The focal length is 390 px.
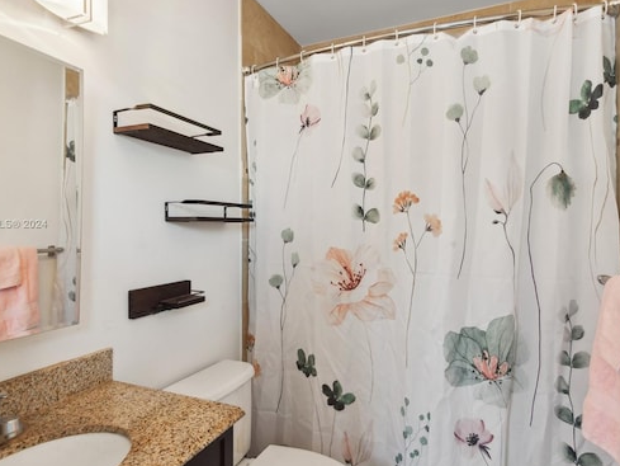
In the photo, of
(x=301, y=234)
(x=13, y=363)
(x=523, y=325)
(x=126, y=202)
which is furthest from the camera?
(x=301, y=234)

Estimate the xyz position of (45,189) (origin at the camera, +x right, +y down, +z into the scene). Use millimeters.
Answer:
(-711, -116, 1002)

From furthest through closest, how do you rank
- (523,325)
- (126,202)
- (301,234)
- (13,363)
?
(301,234) → (523,325) → (126,202) → (13,363)

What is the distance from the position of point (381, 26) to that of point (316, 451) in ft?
7.57

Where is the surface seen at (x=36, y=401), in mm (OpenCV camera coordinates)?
(-711, 437, 981)

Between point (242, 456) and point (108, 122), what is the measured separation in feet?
4.45

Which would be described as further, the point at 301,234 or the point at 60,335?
the point at 301,234

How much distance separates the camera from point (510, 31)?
1461mm

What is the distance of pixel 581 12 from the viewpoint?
142cm

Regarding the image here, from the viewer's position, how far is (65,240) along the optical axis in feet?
3.45

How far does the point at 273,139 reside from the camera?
1.82 m

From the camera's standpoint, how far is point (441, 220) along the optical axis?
1.54 m

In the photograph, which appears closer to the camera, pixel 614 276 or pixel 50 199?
pixel 50 199

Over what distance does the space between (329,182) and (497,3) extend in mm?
1426

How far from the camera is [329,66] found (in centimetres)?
171

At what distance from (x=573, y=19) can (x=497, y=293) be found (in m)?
1.01

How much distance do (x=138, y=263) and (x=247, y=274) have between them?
0.68 meters

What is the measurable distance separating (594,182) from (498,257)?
397 mm

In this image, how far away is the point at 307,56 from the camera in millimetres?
1936

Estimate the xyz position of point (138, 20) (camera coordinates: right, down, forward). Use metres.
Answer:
(-0.60, -0.74, 1.31)

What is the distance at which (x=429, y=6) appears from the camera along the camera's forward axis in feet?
6.95

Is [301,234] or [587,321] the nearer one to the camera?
[587,321]

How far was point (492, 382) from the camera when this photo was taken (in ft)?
4.89
